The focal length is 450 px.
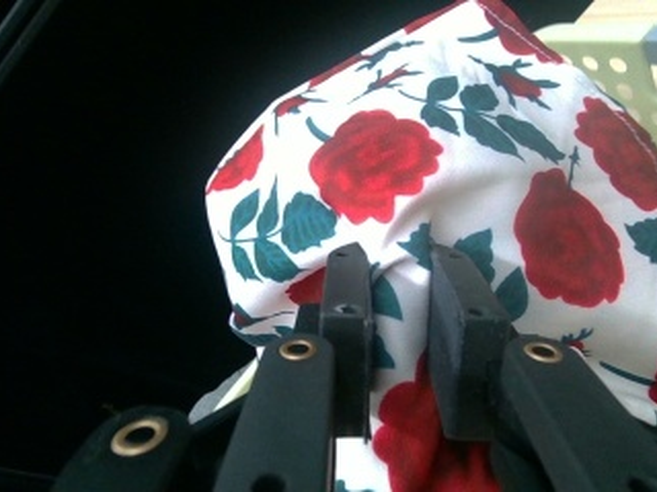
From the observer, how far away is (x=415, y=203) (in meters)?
0.09

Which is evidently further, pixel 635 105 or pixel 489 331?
pixel 635 105

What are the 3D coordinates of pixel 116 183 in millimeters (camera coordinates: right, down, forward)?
(-385, -114, 829)

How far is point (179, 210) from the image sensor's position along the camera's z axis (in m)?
0.90

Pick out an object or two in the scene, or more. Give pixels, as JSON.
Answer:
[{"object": "rose cloth", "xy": [530, 185]}]

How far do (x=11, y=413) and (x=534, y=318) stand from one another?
1.20 metres

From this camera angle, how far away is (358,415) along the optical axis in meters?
0.07

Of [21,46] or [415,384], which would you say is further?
[21,46]

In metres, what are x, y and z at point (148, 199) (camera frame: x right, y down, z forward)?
(-0.341, -0.088, 0.867)

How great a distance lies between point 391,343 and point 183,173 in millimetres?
840

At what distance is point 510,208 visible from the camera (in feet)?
0.31

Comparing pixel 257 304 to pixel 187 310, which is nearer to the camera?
pixel 257 304

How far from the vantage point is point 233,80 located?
801 mm

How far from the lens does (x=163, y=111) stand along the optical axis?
0.79 m

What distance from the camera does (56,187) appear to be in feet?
2.62

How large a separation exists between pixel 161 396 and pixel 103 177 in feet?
2.05

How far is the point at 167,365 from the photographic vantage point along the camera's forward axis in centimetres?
112.1

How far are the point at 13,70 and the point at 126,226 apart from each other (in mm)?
308
